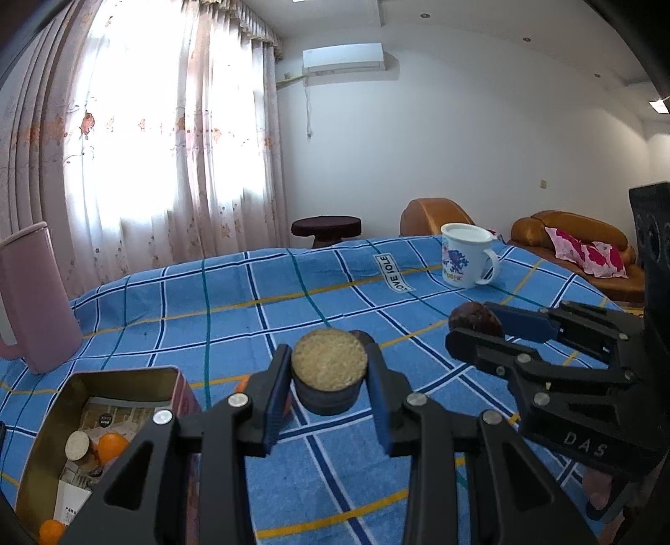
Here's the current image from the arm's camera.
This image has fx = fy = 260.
Input: How far does the spot at [425, 179] sit from the blue checked tablecloth located at [235, 302] (centimeters)? Leave out the unit. Write 'N/A' for anything that's not in the picture.
Output: 237.6
Input: whether the spot at [148, 237] is farther from the viewer than the spot at [238, 208]
Yes or no?
Output: no
Input: Can you tell how far the spot at [390, 112] is from the camera (centimeters)? Leave out the unit.
Output: 200.3
